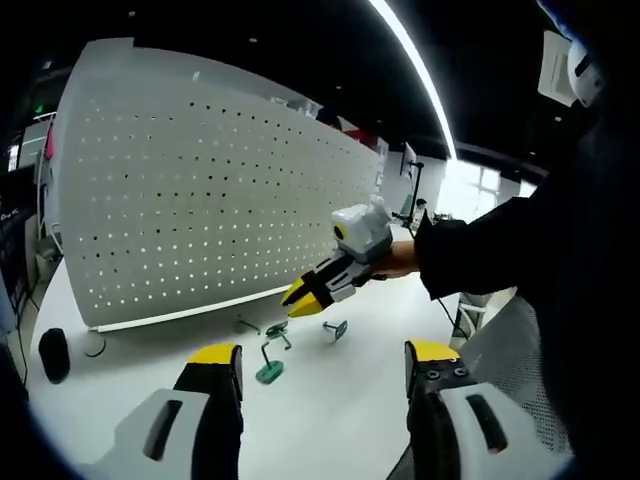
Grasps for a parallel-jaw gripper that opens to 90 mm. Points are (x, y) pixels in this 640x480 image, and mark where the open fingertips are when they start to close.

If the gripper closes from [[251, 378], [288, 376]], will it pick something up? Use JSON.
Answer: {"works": false, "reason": "misses"}

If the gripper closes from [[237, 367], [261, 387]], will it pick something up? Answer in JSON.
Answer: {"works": false, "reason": "misses"}

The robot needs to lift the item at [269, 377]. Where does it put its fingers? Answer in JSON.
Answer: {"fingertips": [[248, 369], [285, 368]]}

